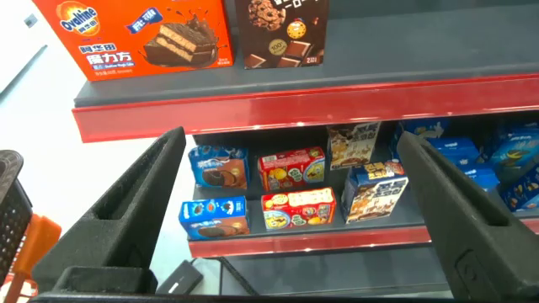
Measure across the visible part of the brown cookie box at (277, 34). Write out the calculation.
Actual size ≈ 8.3 cm
Opposite edges: (239, 34), (325, 34)
Size in the image = 325 - 239 = 86 px
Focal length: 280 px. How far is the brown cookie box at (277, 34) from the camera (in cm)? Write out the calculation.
Distance from the camera = focal length · actual size / size in the image = 280 · 8.3 / 86 = 27.0 cm
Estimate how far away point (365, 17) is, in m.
0.370
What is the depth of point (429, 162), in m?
0.103
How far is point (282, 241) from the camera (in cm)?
59.5
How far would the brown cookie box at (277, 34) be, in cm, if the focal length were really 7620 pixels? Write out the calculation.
Distance from the camera = focal length · actual size / size in the image = 7620 · 8.3 / 86 = 735.4 cm
